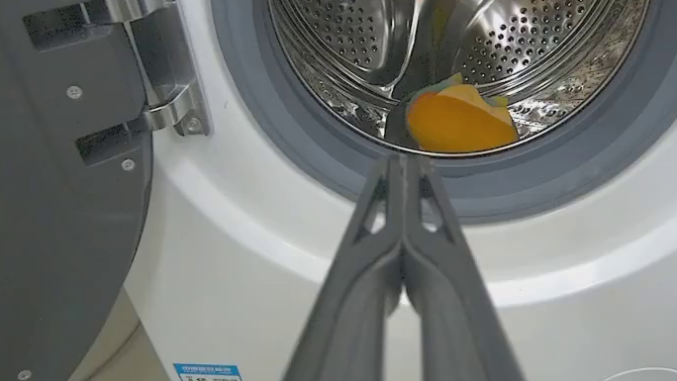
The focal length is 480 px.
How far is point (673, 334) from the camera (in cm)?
44.3
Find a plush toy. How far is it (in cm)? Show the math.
Location: (460, 121)
Opposite edges: (408, 131), (505, 102)
Apparent size = √((505 - 408)² + (131 - 102)²) = 101 px
Physical size ≈ 12.7 cm
Depth = focal length × physical size / apparent size = 480 × 12.7 / 101 = 60.4 cm
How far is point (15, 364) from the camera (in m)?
0.304
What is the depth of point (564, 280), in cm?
42.3
